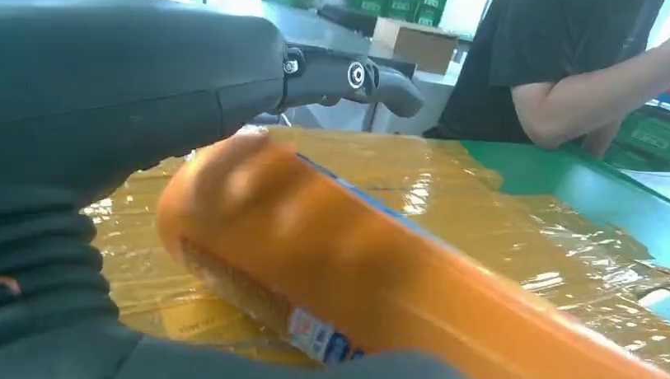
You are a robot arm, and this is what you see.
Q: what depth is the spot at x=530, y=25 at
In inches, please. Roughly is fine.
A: approx. 21 in
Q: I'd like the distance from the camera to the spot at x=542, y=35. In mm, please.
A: approx. 522 mm
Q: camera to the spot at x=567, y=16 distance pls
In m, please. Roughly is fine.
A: approx. 0.51 m
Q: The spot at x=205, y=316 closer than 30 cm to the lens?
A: yes
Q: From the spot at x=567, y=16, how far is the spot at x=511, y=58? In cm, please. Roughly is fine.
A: approx. 9 cm
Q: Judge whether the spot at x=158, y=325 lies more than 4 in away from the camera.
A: yes
